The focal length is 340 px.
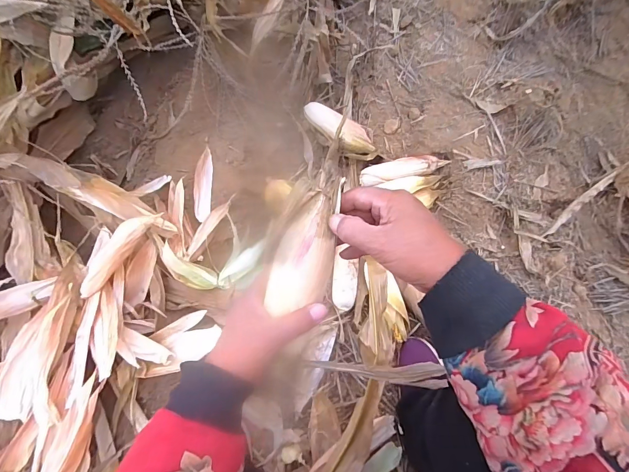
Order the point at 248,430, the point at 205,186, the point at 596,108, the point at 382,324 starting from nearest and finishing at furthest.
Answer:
the point at 382,324, the point at 248,430, the point at 205,186, the point at 596,108

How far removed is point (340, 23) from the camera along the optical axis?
1088mm

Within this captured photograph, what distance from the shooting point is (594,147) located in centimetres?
86.1

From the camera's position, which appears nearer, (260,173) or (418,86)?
(260,173)

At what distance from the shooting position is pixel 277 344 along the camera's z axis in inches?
12.46

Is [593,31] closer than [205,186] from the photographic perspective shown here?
No

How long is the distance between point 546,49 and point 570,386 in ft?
3.591

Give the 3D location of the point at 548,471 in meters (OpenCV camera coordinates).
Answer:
(0.161, 0.162, 0.233)

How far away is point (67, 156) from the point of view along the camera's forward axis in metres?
0.888

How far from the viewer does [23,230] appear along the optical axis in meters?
0.680

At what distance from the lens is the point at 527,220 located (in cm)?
76.0

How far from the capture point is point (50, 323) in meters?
0.577

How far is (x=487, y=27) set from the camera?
98.6 centimetres

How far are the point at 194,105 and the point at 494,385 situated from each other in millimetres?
906

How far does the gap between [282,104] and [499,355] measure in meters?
0.830

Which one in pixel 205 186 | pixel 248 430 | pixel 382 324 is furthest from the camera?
pixel 205 186

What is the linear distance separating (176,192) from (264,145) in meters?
0.245

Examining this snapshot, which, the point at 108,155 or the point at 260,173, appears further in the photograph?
the point at 108,155

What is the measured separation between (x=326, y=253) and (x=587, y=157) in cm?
91.6

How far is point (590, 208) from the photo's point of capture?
0.824m

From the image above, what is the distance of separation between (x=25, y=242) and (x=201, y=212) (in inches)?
13.32

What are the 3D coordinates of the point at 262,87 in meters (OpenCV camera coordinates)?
(-0.137, -0.392, 0.895)

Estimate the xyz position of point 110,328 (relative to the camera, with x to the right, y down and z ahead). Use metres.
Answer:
(-0.339, 0.153, 0.564)
